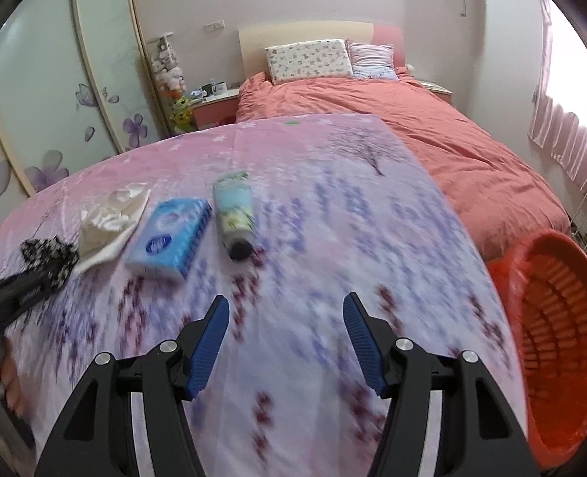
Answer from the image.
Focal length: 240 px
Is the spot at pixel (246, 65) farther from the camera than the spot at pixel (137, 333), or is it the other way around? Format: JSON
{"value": "spot at pixel (246, 65)"}

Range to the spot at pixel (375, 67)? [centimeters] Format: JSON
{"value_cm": 154.0}

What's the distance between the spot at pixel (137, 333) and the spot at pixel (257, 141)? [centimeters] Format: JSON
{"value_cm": 26.1}

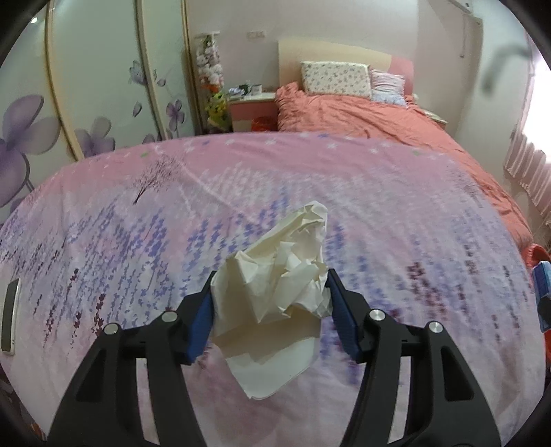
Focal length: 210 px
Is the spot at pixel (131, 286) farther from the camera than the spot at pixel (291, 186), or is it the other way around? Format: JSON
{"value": "spot at pixel (291, 186)"}

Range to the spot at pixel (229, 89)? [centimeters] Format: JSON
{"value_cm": 169.6}

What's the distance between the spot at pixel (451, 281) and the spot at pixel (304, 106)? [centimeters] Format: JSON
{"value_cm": 143.1}

